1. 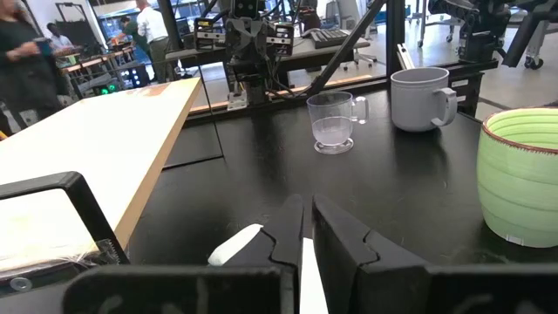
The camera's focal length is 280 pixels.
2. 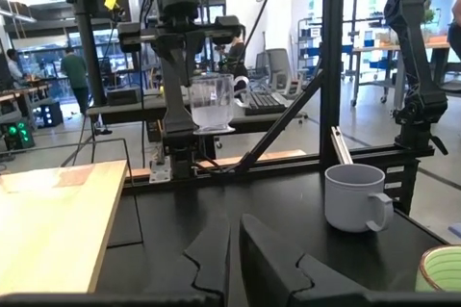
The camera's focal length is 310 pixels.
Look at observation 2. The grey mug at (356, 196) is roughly 10 centimeters across.
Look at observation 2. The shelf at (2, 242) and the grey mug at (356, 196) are 45 centimeters apart.
